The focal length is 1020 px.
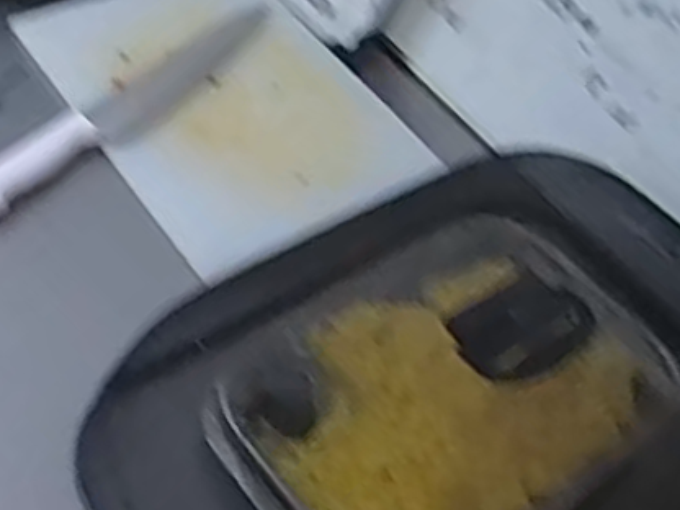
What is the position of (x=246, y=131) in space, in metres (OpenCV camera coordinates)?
(-0.083, -0.108, 0.886)

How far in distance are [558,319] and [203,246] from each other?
1.035 feet

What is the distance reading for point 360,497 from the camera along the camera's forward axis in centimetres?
65.4

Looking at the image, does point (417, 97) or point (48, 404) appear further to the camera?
point (417, 97)

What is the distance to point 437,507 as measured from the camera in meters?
0.657

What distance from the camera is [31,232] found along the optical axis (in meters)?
0.788

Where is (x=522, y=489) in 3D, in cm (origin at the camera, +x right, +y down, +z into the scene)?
(11.7, 15.2, 67.6)

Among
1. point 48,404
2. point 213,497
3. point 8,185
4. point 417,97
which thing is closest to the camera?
point 213,497

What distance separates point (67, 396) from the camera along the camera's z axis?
2.374 ft

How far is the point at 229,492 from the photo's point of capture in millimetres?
652

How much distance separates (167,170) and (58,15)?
214 millimetres

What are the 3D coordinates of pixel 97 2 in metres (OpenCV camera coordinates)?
(-0.233, -0.243, 0.958)

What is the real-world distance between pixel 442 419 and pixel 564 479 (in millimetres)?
89

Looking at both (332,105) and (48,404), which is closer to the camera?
(48,404)

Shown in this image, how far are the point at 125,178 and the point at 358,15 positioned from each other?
291mm

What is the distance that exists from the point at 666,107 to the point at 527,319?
0.317m

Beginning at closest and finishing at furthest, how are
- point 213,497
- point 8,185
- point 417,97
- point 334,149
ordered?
point 213,497, point 8,185, point 334,149, point 417,97

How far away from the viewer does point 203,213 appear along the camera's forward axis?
0.831 metres

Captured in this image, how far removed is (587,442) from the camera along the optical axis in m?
0.701

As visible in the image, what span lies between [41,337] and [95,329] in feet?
0.136

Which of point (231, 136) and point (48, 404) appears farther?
point (231, 136)

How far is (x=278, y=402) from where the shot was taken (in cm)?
66.2

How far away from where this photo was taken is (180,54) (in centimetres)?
91.9
